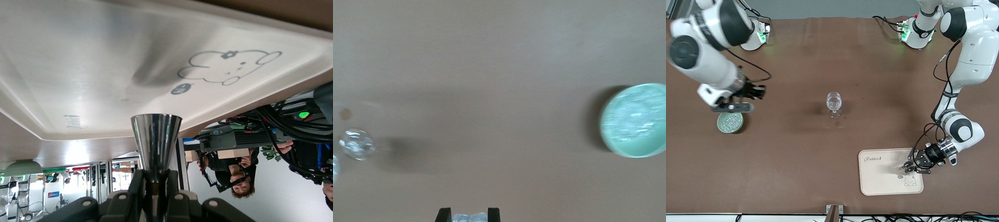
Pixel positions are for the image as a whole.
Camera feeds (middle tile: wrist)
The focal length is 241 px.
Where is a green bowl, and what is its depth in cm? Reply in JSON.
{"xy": [642, 120], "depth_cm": 44.2}
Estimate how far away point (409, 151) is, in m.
0.509
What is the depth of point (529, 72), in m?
0.454
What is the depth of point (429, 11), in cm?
43.2
